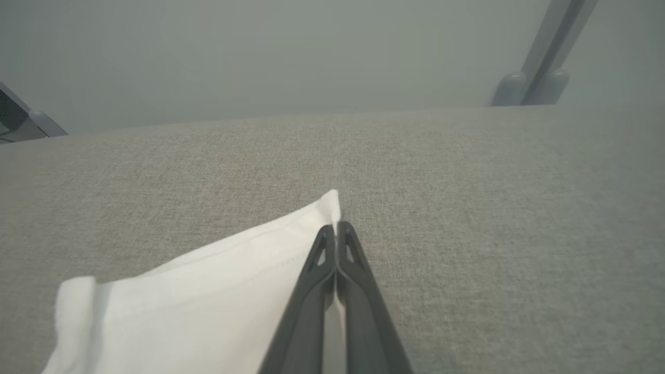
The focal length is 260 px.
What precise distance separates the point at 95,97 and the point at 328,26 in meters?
0.47

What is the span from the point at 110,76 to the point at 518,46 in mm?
686

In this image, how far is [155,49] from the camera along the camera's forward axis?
1.332 feet

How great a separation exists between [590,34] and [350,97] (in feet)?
1.20

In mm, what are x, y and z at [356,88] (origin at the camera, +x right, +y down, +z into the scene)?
(43, -208, 444)

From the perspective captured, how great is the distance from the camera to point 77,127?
1.795 feet

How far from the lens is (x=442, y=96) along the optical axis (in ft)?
1.47

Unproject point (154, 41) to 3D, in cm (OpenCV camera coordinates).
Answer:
(-28.3, -26.5, 39.6)

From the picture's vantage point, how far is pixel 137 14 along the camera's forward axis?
0.36m

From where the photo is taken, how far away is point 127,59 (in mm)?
421

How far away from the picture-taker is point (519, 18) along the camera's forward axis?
0.34m

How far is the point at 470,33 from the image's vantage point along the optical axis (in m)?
0.37

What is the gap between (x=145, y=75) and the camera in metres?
0.44

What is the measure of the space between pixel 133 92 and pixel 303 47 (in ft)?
1.11

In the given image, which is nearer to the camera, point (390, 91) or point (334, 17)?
point (334, 17)

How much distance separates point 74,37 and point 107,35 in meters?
0.06

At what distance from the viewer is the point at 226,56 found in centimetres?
41.3

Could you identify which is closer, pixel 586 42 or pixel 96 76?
pixel 586 42

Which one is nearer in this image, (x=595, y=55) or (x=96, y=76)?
(x=595, y=55)

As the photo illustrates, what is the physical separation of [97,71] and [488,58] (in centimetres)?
66.4

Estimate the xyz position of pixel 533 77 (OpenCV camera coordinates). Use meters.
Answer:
(0.330, -0.215, 0.407)
